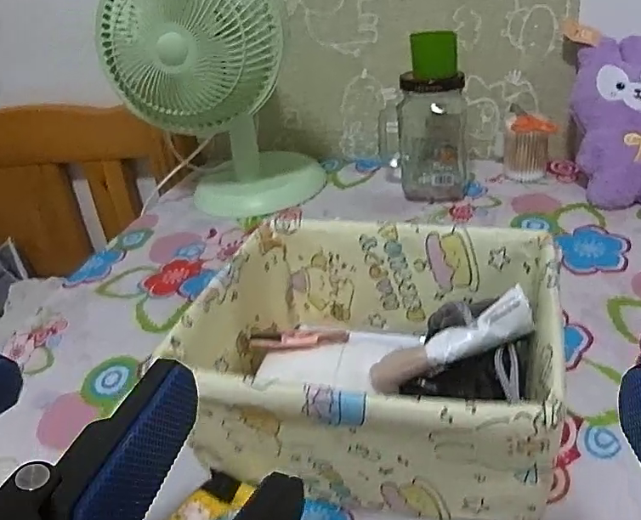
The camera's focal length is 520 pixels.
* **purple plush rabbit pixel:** 637,123
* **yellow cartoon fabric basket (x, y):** 377,473
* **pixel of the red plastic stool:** No red plastic stool visible
